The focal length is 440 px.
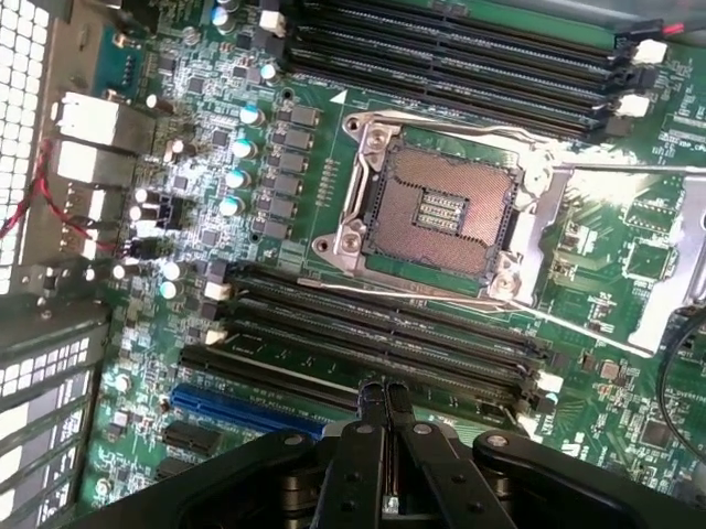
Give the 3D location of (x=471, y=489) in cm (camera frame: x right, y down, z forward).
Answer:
(2.2, 4.0, 7.8)

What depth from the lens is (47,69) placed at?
6.59 inches

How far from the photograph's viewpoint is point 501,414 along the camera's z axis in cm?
18.4

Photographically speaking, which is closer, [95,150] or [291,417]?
[95,150]

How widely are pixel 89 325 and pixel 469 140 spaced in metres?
0.193

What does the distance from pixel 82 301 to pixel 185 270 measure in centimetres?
5.5

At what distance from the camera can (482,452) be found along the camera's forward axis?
0.099 m

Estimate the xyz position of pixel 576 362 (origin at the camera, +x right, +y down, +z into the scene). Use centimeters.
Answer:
(10.0, 4.1, 19.3)

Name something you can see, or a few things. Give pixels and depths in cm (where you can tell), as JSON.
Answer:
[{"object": "ram", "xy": [281, 374]}, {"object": "open processor socket", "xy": [436, 209], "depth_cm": 19.2}, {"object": "green motherboard", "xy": [332, 132], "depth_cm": 19.4}]

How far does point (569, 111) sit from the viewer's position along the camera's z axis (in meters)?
0.180

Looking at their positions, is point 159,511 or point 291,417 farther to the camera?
point 291,417

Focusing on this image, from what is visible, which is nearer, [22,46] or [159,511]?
[159,511]

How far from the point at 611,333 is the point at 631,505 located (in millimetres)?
133

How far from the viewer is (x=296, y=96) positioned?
0.636ft

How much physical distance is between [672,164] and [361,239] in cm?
13.4

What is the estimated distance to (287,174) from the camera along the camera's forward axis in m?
0.196

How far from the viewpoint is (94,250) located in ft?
0.642

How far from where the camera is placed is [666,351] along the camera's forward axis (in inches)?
6.80
